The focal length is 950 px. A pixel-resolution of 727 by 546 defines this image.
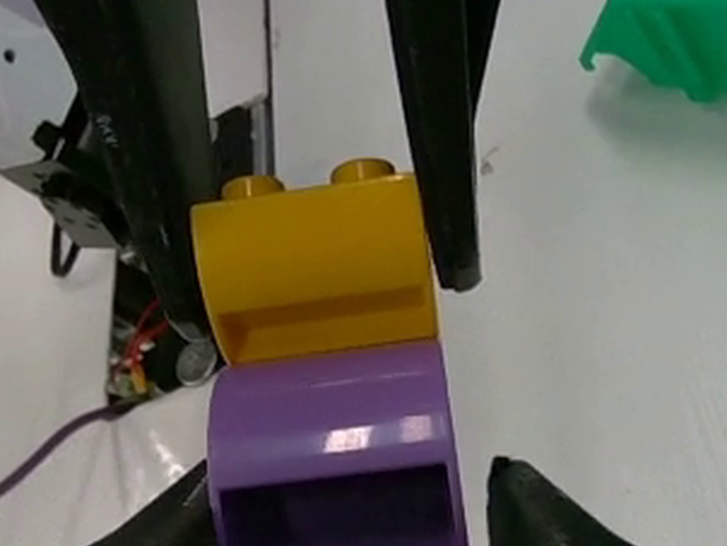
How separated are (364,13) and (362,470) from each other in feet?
1.809

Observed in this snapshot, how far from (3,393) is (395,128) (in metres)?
0.333

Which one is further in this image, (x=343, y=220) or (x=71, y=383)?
(x=71, y=383)

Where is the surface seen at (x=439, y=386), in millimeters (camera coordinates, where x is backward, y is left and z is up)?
(-124, -10, -15)

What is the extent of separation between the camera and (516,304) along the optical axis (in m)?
0.459

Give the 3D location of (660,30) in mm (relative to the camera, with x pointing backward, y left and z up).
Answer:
(-408, -126, 102)

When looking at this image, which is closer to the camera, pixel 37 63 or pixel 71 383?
pixel 37 63

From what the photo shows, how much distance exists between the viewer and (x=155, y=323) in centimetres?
58.9

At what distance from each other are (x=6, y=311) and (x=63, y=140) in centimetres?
27.5

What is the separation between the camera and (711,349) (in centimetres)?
39.4

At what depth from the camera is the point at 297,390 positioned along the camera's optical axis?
0.126 meters

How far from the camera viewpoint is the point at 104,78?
12.5 centimetres

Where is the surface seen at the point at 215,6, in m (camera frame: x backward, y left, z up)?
(-0.732, 0.112, 0.200)

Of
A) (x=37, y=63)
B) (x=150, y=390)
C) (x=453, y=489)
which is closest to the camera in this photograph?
(x=453, y=489)

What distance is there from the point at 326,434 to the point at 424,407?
0.043 feet

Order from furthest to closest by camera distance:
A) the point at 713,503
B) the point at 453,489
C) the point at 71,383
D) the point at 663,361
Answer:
the point at 71,383 → the point at 663,361 → the point at 713,503 → the point at 453,489

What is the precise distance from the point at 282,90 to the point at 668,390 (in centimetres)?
35.2

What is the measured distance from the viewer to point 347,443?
0.392ft

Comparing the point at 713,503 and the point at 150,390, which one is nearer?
the point at 713,503

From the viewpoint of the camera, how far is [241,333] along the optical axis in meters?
0.137

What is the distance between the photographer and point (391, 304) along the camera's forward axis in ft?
0.439

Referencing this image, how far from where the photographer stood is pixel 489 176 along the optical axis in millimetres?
507

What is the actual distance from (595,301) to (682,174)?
0.072 m
